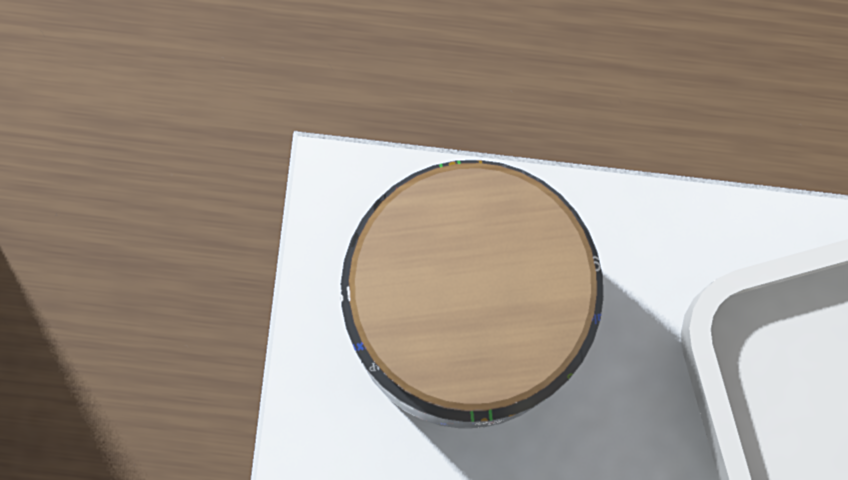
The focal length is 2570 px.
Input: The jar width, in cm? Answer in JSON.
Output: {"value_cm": 8.8}
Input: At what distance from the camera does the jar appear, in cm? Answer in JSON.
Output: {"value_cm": 84.8}
